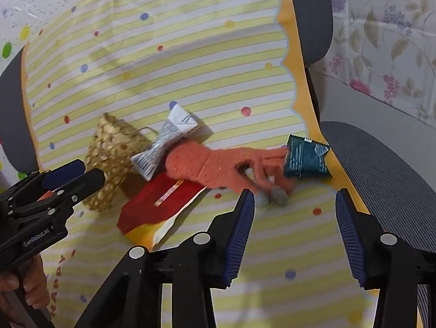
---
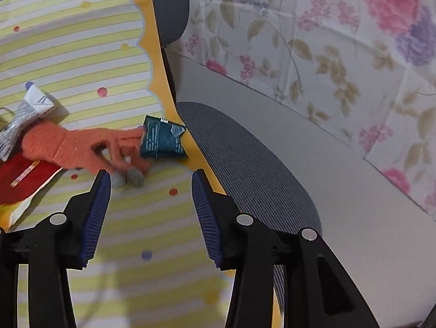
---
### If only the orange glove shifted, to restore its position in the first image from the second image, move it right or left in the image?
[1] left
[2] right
[2]

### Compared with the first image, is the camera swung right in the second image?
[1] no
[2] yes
[2]

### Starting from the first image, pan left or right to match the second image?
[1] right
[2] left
[1]

